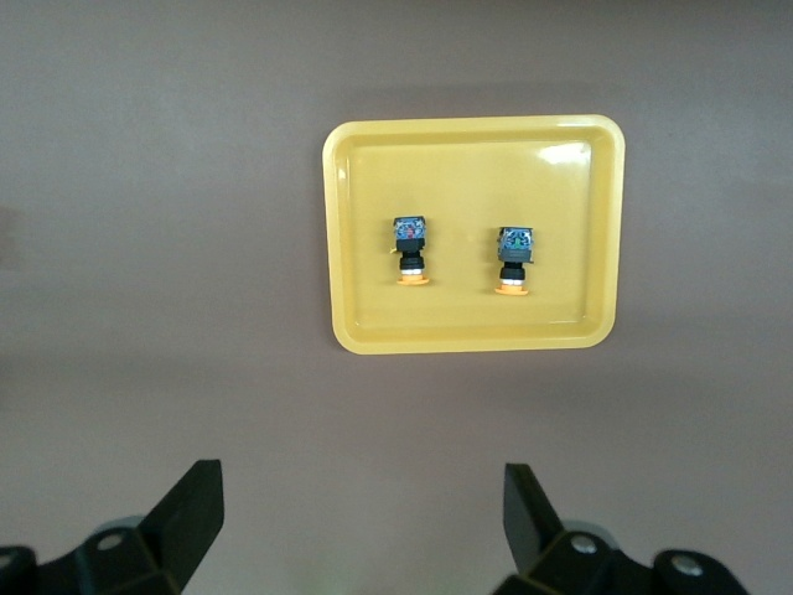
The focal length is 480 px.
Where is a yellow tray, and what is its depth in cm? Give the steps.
Location: (477, 176)
Edges: (328, 238), (619, 230)
Size in pixels = sqrt((619 - 328)^2 + (238 - 230)^2) = 291 px
Real size ≈ 33.6 cm
Distance = focal length * real size / size in pixels = 480 * 33.6 / 291 = 55.4 cm
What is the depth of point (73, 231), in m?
0.57
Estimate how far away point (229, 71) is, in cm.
53.3
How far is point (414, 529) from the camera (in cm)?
64.6
